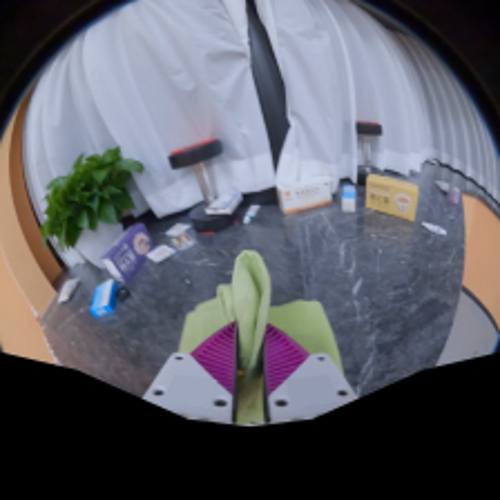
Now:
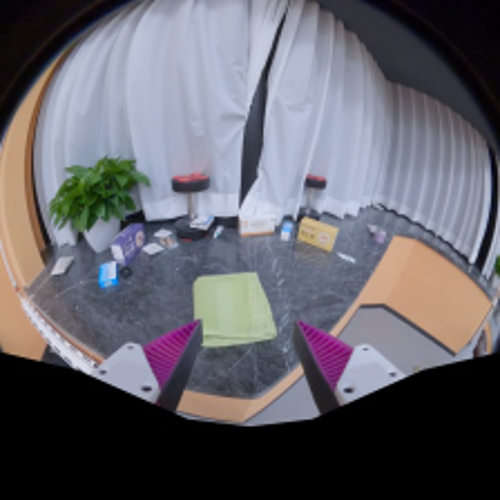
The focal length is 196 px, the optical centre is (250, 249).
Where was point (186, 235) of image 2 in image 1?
[205, 226]
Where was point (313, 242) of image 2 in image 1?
[389, 209]
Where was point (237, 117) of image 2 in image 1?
[234, 54]
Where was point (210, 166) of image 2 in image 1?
[218, 124]
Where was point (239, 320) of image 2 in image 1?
hidden
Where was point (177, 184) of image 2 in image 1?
[174, 159]
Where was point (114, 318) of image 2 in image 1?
[103, 362]
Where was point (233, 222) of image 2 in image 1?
[271, 196]
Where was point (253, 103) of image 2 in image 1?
[251, 40]
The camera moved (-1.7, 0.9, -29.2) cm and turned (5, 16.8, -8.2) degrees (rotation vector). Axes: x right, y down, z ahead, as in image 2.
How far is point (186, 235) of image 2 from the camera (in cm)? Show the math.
Same point in image 1: (205, 226)
Lens distortion: small
Without the rotation = (205, 226) rotated by (-5, -16.8, 8.2) degrees = (142, 230)
Disparity in x = 142 - 186 = -44 px
Pixels from centre = 142 - 250 = -108 px
Depth = (focal length * move right - pixels from centre * move ahead) / disparity = (196 * (-1.7) - (-108) * (-29.2)) / (-44) = (-333.2 - 3153.6) / (-44) = -3486.8 / (-44) = 79.2 cm
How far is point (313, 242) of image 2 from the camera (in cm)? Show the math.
Same point in image 1: (389, 209)
Lens distortion: too large to triangulate
Estimated depth ~ 86.3 cm
